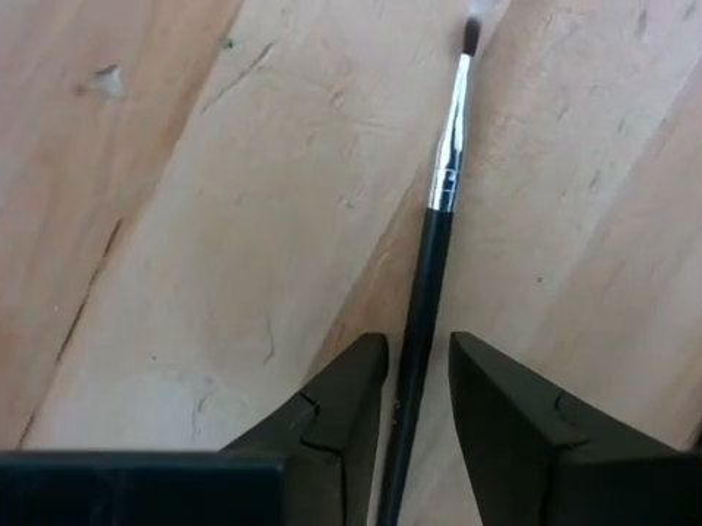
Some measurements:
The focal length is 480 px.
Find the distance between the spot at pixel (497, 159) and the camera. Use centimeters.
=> 9.1 centimeters
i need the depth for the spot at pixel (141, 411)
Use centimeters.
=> 9.9 centimeters
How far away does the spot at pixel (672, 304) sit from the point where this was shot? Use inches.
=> 4.1 inches
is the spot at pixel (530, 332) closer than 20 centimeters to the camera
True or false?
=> true
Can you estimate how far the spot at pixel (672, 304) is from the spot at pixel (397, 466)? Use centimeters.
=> 7.4 centimeters
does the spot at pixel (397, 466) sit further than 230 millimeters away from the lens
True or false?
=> false
